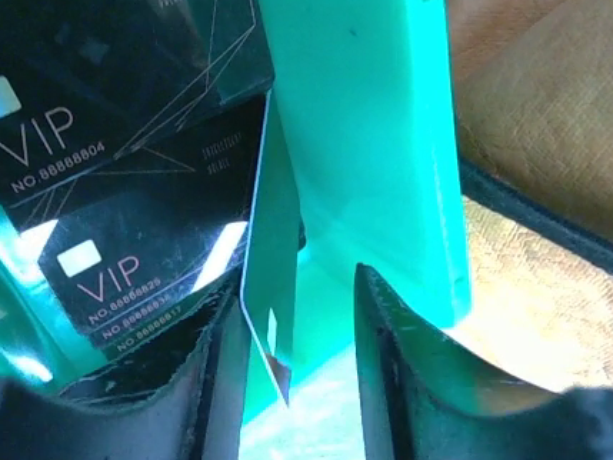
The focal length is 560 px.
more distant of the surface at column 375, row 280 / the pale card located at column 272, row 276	The pale card located at column 272, row 276.
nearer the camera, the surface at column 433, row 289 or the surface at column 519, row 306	The surface at column 433, row 289.
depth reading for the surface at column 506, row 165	6.2 in.
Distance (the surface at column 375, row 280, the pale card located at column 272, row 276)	1.3 in.
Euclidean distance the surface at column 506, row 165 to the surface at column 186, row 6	3.9 in.
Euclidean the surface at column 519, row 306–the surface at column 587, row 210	3.1 in.
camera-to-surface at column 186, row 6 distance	5.8 in.
